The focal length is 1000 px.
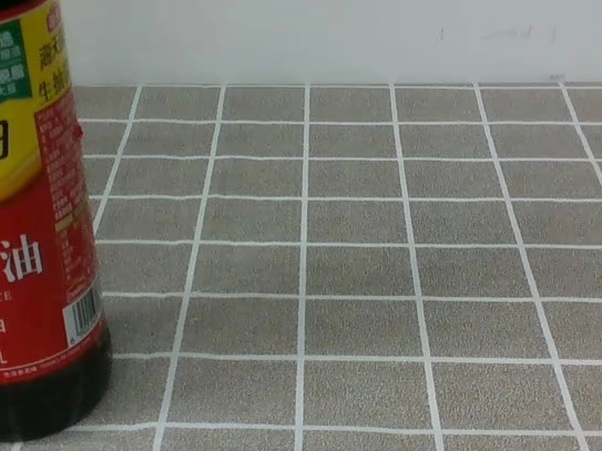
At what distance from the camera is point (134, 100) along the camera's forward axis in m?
0.586

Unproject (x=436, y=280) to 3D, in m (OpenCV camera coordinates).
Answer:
(0.059, 0.024, 0.437)

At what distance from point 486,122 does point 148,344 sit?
256 millimetres

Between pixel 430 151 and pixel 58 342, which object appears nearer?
pixel 58 342

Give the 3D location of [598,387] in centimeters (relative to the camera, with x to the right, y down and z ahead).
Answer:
(11.2, 6.1, 38.0)

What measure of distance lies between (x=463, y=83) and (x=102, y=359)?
33.0 cm

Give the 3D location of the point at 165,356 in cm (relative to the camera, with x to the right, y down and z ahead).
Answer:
(-5.3, 5.1, 39.2)

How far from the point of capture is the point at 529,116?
0.569 meters

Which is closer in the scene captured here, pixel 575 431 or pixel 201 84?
pixel 575 431

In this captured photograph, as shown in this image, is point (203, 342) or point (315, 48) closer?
point (203, 342)

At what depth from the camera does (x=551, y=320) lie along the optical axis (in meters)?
0.413

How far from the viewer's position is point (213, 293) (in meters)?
0.427

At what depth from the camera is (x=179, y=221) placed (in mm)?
477

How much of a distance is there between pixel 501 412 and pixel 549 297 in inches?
3.08

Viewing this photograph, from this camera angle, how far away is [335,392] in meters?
0.375

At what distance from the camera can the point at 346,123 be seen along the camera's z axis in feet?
1.842

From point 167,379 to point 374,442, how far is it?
3.28 inches

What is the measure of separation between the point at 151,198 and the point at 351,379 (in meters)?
0.162

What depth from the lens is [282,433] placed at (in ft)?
1.164

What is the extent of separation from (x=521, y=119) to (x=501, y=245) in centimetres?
13.0

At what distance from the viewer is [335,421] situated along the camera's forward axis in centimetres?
36.1
